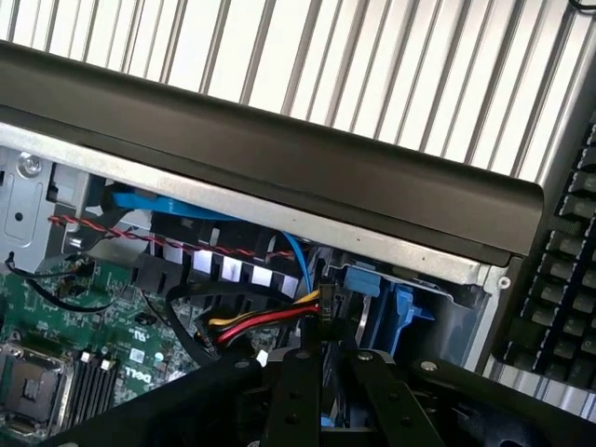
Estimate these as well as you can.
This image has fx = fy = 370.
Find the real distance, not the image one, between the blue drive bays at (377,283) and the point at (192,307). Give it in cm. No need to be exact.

21 centimeters

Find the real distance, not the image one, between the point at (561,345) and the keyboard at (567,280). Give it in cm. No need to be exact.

5 centimeters

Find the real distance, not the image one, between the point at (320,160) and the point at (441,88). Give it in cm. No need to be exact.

22 centimeters

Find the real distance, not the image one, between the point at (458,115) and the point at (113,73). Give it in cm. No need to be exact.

27 centimeters

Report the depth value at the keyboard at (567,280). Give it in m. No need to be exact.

0.28 meters

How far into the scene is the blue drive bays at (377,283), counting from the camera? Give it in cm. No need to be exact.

17 centimeters

